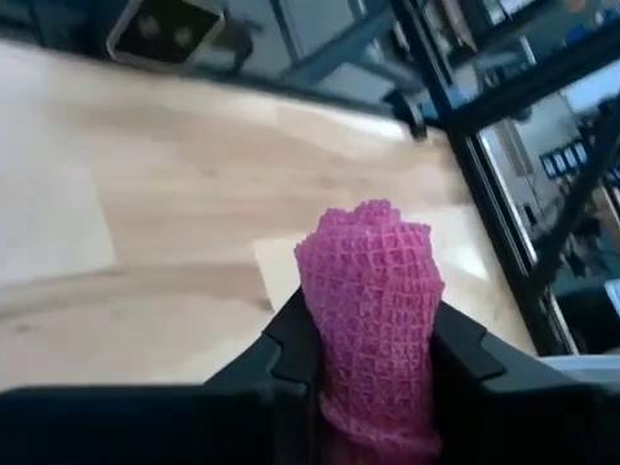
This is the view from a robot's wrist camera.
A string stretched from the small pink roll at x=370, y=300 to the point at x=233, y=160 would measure 17.5cm.
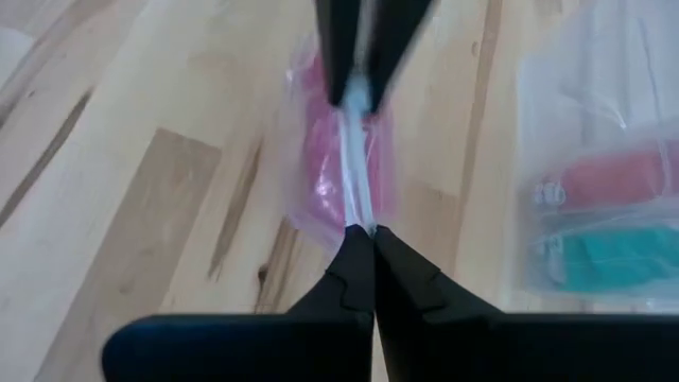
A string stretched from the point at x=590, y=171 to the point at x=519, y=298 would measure 10.8cm.
